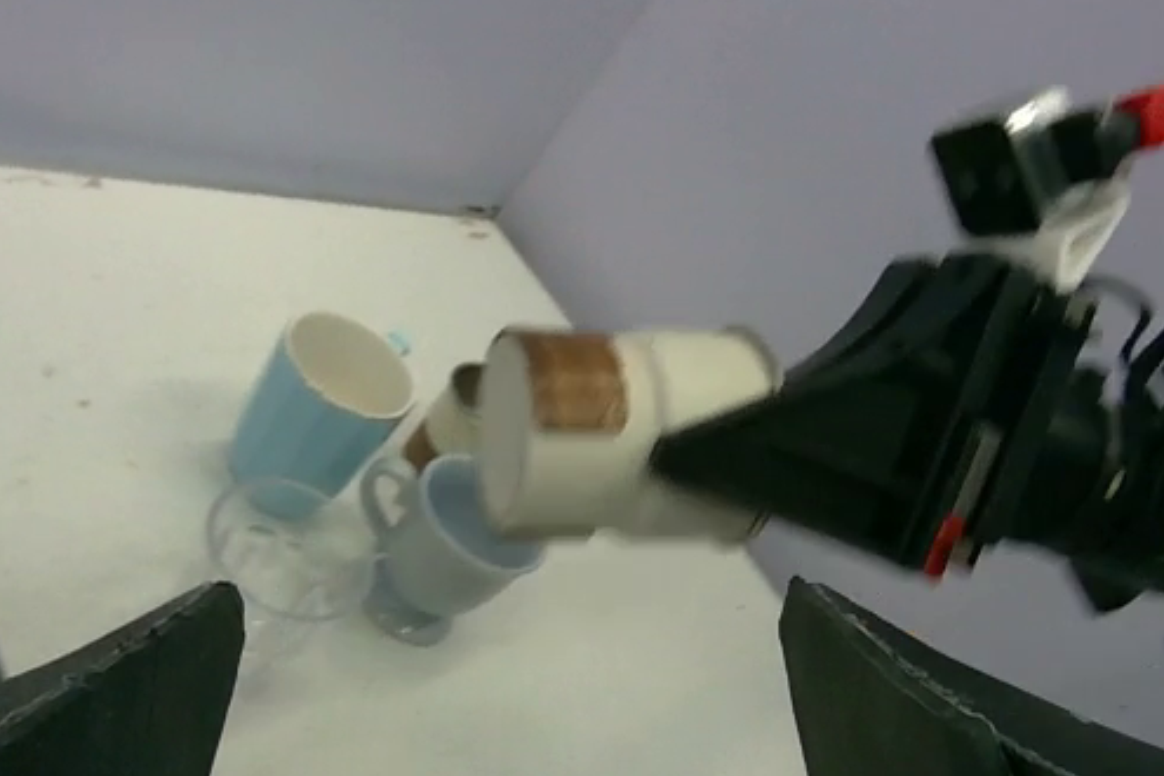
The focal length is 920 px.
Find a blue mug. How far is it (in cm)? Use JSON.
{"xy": [337, 431], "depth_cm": 49.5}
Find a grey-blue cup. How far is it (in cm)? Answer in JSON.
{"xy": [447, 563], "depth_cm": 50.5}
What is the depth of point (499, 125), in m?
0.94
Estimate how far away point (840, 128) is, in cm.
82.3
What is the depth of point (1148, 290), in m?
0.70
